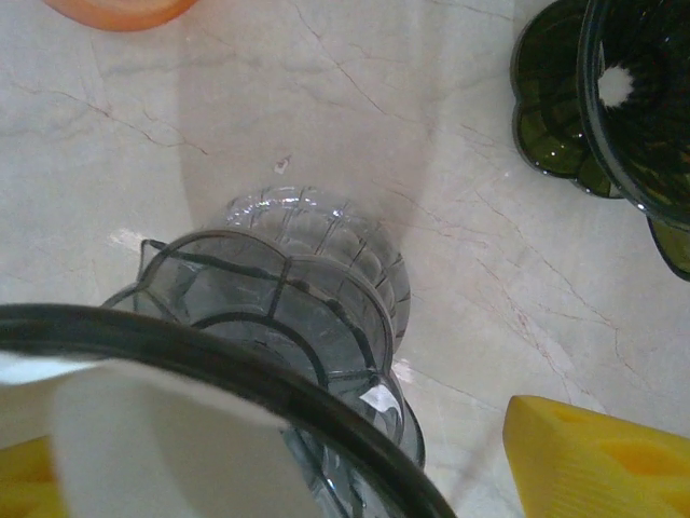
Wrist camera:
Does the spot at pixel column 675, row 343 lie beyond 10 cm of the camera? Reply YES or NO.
YES
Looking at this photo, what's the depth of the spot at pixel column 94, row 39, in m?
~0.196 m
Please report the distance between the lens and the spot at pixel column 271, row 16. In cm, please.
~19.0 cm
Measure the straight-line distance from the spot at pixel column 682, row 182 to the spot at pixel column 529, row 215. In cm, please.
~6.5 cm
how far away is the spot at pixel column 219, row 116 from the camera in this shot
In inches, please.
~7.9 in
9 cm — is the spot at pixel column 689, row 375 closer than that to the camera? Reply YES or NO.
NO
